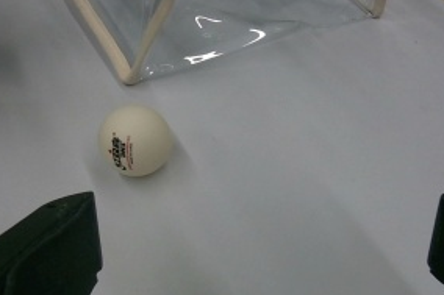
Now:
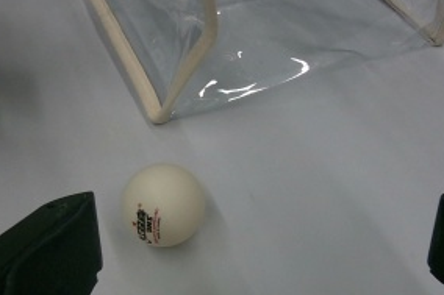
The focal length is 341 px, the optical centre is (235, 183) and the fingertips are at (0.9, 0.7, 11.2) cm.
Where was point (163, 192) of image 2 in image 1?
[134, 126]
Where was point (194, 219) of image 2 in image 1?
[163, 152]
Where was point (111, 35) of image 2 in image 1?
[84, 12]
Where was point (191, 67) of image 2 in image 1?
[155, 28]
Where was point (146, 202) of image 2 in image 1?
[119, 131]
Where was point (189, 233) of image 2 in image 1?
[160, 163]
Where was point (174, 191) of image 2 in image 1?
[144, 125]
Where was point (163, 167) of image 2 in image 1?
[134, 107]
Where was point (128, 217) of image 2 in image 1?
[105, 147]
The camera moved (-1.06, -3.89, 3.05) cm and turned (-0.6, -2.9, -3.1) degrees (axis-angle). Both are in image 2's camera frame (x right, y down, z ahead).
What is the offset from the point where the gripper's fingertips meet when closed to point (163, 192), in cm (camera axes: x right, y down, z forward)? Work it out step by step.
In image 1: (134, 126)
Lens distortion: small
Without the rotation = (134, 126) rotated by (0.6, 2.9, 3.1) degrees = (156, 118)
Disparity in y = 118 − 192 = -74 px
Pixels from centre = 118 − 183 = -65 px
Depth = (focal length × move down − pixels from centre × move ahead) / disparity = (341 × (-3.89) − (-65) × 3.05) / (-74) = (-1326.49 − (-198.25)) / (-74) = -1128.24 / (-74) = 15.2 cm
Right of the camera = (x − centre x) × depth / focal length = (163 − 235) × 15.2 / 341 = -3.2 cm
Down from the camera = (y − centre y) × depth / focal length = (192 − 183) × 15.2 / 341 = 0.4 cm
Offset = (right, down, depth) − fingertips = (-3.2, 0.4, 15.2) − (0.9, 0.7, 11.2) = (-4.1, -0.3, 4.0) cm
Between the fingers? no
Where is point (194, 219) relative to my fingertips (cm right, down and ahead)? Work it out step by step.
In image 1: (163, 152)
Lens distortion: small
Without the rotation = (163, 152) rotated by (0.6, 2.9, 3.1) degrees = (183, 145)
Disparity in y = 145 − 219 = -74 px
Pixels from centre = 145 − 183 = -38 px
Depth = (focal length × move down − pixels from centre × move ahead) / disparity = (341 × (-3.89) − (-38) × 3.05) / (-74) = (-1326.49 − (-115.9)) / (-74) = -1210.59 / (-74) = 16.4 cm
Right of the camera = (x − centre x) × depth / focal length = (194 − 235) × 16.4 / 341 = -2.0 cm
Down from the camera = (y − centre y) × depth / focal length = (219 − 183) × 16.4 / 341 = 1.7 cm
Offset = (right, down, depth) − fingertips = (-2.0, 1.7, 16.4) − (0.9, 0.7, 11.2) = (-2.9, 1.0, 5.2) cm
Between the fingers? no
